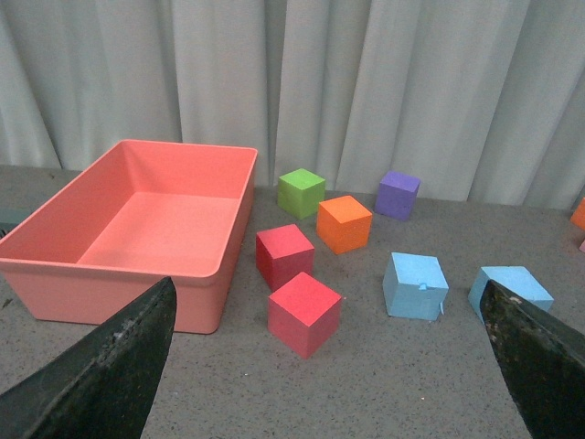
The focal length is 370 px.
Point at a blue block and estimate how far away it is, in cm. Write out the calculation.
Pixel: (415, 283)
Edge pixels: (412, 317), (419, 255)
Apparent span = sqrt((419 - 412)^2 + (317 - 255)^2) = 62 px
True span ≈ 7.9 cm
Depth = focal length * true span / apparent span = 370 * 7.9 / 62 = 47.1 cm
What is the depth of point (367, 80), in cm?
61.0
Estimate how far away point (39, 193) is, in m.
0.670
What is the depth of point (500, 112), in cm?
64.9
